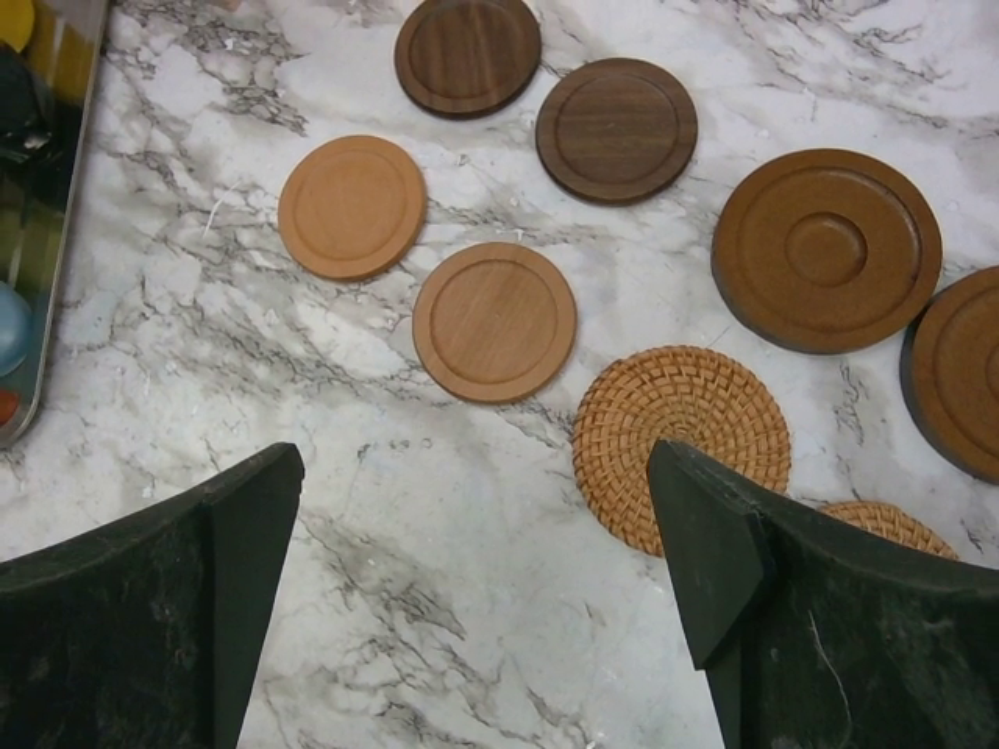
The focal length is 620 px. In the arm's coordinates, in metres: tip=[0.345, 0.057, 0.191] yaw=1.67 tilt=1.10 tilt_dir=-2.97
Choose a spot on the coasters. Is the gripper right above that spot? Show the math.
Coasters: pixel (495, 320)
Spot straight below the gripper: (533, 484)
Offset right in the picture ~ -0.017 m
Offset up in the picture ~ 0.088 m
Picture right, in the arm's axes = (cos(yaw), sin(yaw)) = (cos(1.67), sin(1.67)) = (-0.099, 0.995)
Picture up, in the arm's axes = (-sin(yaw), cos(yaw)) = (-0.995, -0.099)
Move = offset right * picture right + offset up * picture up = -0.017 * (-0.099, 0.995) + 0.088 * (-0.995, -0.099) = (-0.086, -0.026) m
New position = tip + move = (0.345, 0.057) + (-0.086, -0.026) = (0.259, 0.031) m
Distance to move = sqrt((-0.086)**2 + (-0.026)**2) = 0.090 m
Lined up (within 0.02 m)? 0.090 >= 0.02, so no
